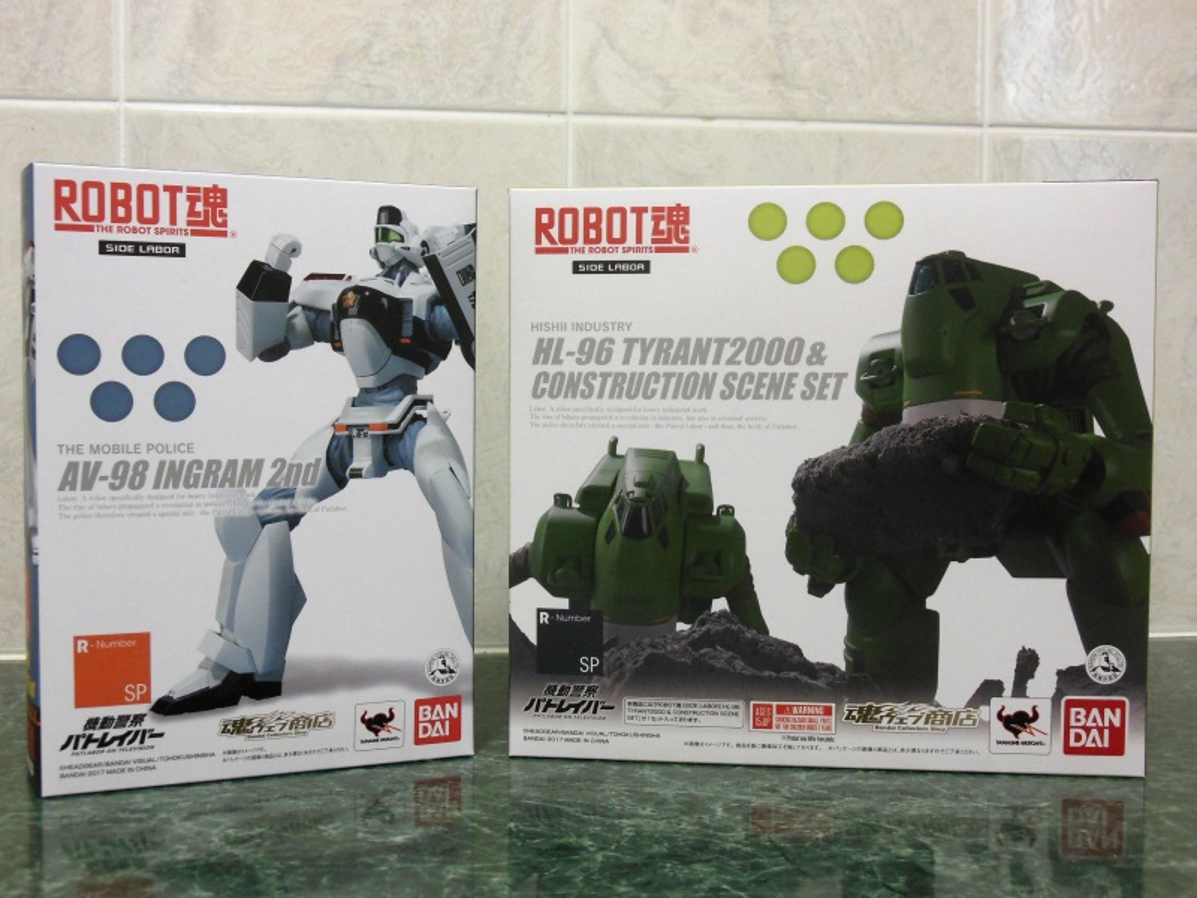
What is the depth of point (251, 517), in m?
0.472
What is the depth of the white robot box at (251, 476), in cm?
49.9
